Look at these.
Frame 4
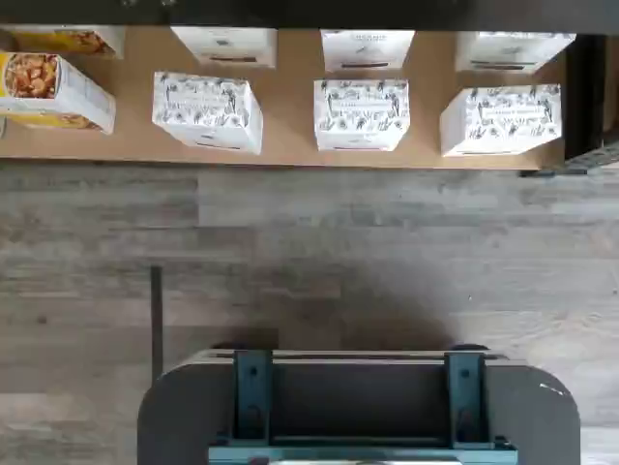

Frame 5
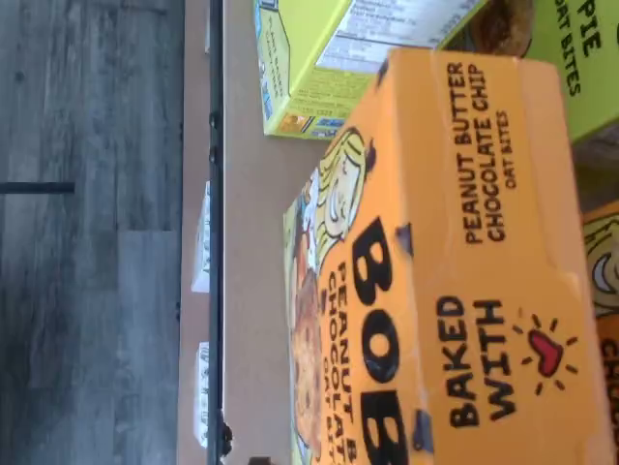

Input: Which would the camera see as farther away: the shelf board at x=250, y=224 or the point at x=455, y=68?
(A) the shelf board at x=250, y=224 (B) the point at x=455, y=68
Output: A
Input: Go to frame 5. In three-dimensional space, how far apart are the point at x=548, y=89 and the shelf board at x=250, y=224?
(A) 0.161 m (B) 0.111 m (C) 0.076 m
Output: A
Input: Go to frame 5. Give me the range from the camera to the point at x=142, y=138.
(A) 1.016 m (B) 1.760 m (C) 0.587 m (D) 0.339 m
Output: A
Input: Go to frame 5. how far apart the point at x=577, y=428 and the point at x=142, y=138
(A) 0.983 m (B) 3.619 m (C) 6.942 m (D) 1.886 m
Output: A
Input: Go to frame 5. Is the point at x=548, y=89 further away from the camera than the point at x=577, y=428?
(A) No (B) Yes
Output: B
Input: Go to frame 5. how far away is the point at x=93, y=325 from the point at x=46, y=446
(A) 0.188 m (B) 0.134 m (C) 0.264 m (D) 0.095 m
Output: A
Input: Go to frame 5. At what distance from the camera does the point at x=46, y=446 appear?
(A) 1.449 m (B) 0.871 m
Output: B
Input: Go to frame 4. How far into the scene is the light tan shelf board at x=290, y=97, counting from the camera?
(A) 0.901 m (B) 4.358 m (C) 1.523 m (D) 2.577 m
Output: A
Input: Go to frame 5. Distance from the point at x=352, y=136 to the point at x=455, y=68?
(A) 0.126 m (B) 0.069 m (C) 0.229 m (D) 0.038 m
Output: D
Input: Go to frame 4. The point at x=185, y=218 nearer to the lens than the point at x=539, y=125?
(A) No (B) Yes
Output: A
